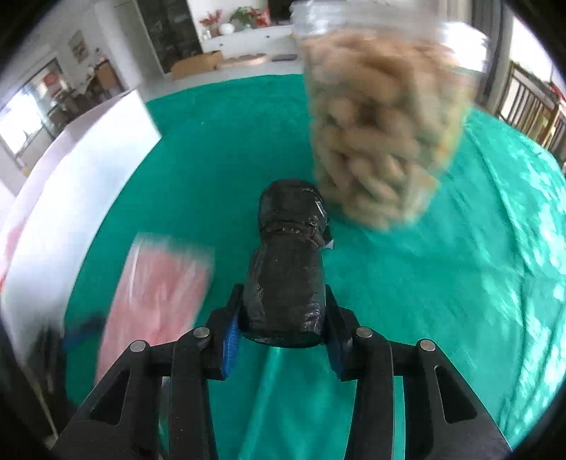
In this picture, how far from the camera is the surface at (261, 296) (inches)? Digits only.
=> 3.5
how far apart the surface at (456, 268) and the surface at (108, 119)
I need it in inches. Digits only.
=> 15.4
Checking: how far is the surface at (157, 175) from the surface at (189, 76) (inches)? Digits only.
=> 107.7
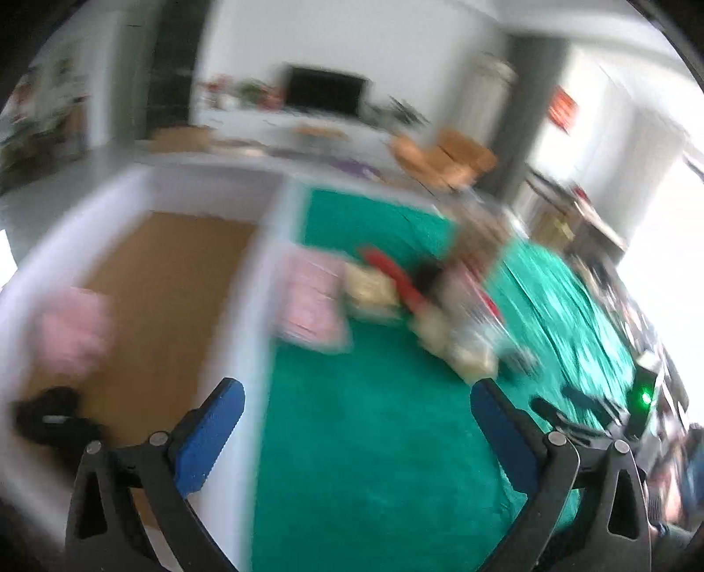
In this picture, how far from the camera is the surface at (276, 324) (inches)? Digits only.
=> 11.4
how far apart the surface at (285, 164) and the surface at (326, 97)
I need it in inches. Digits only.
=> 35.9
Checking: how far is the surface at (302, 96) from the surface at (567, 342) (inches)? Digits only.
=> 114.0
